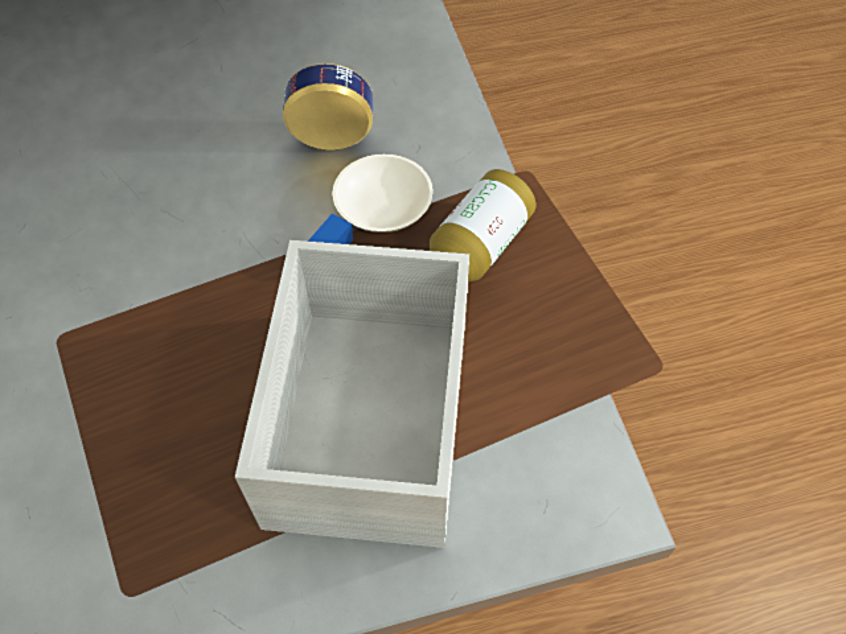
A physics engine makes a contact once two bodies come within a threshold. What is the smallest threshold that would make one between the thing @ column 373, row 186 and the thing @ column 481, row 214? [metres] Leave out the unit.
0.026

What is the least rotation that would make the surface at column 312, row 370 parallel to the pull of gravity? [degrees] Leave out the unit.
90

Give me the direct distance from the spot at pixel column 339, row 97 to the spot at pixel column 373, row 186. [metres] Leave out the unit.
0.089

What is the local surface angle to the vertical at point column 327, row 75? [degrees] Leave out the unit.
86

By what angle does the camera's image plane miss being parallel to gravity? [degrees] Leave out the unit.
58

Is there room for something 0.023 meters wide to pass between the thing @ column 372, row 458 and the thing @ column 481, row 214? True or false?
False.

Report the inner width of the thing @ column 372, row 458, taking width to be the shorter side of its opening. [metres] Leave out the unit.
0.123

